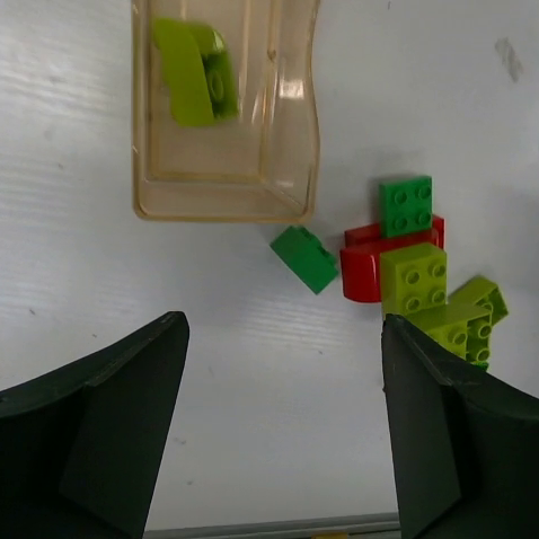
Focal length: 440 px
Question: Sweeping a sheet leftward across the whole view, which ends up covered last: the yellow-green lego at (194, 70) or the green lego at (406, 205)?
Answer: The yellow-green lego.

Question: If the camera wanted to lean toward the green lego at (406, 205), which way would it lean, right or left?
Answer: Right.

Question: Were this image turned on its side counterclockwise, would the red rounded lego at (365, 259) be shown above or below the yellow-green lego at (194, 70)?
Answer: Above.

Question: Trimming one side off the image so that the red rounded lego at (365, 259) stays in, which side goes, the right or left?
Answer: Left.

